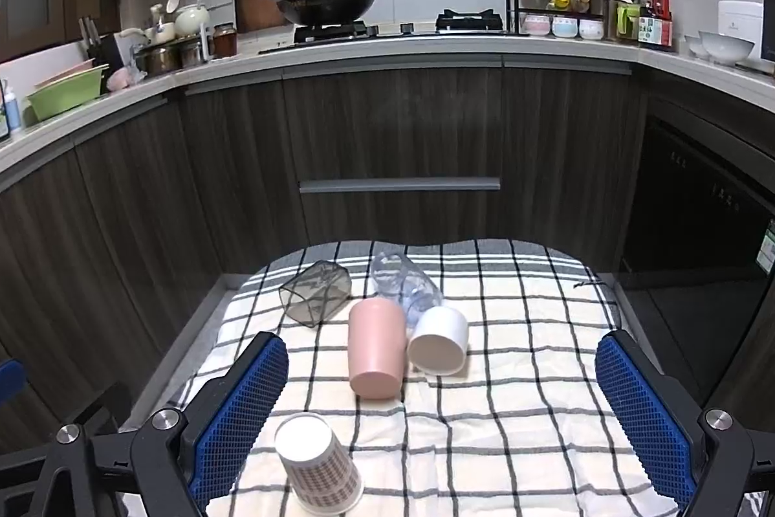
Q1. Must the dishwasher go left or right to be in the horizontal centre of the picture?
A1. left

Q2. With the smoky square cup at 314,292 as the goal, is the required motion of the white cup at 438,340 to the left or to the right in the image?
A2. left

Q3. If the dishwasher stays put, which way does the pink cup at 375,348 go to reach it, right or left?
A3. right

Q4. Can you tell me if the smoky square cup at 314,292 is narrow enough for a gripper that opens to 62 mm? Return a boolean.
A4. false

